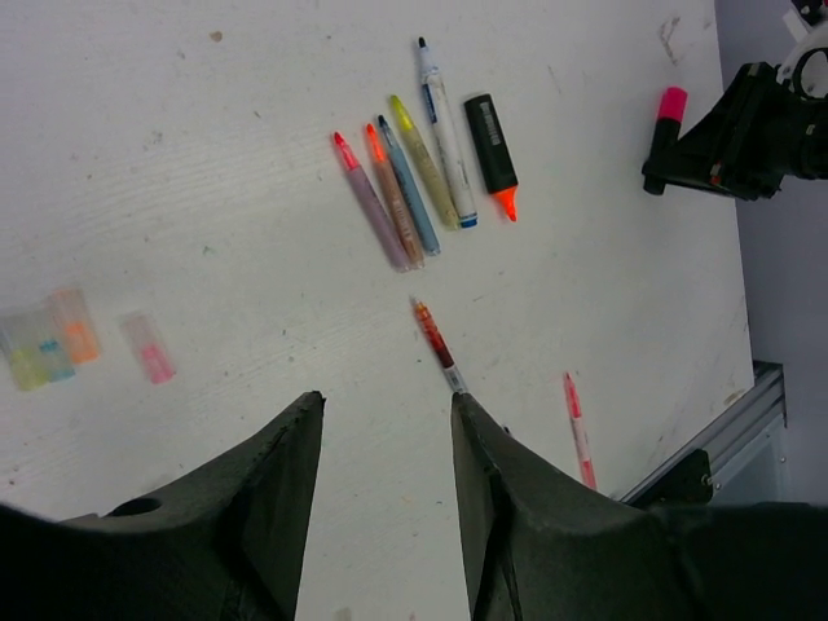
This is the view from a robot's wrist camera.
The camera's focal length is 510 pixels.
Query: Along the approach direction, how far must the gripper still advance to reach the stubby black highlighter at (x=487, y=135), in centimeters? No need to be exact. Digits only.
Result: 28
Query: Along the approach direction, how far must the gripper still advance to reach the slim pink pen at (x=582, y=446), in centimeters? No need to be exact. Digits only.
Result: 15
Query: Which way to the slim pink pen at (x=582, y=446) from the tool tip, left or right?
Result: right
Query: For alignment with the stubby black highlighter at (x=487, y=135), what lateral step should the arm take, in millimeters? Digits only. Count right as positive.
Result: 60
